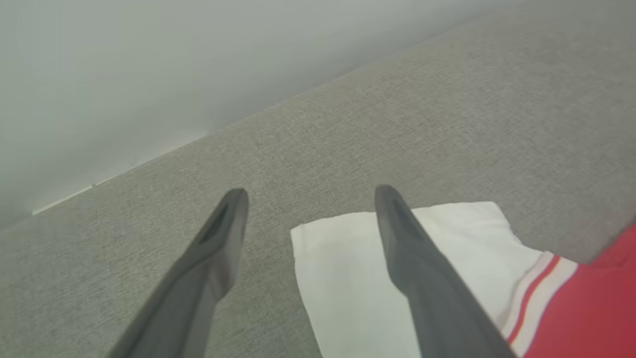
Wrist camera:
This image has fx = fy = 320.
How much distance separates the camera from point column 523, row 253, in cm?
Depth: 19.6 cm.

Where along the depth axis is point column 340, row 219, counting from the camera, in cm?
Roughly 21.9 cm from the viewpoint.

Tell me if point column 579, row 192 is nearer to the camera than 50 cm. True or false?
True

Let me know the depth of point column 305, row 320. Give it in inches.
Looks like 7.4 in.

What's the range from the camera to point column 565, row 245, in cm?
20.0 cm from the camera.

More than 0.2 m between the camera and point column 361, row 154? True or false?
True

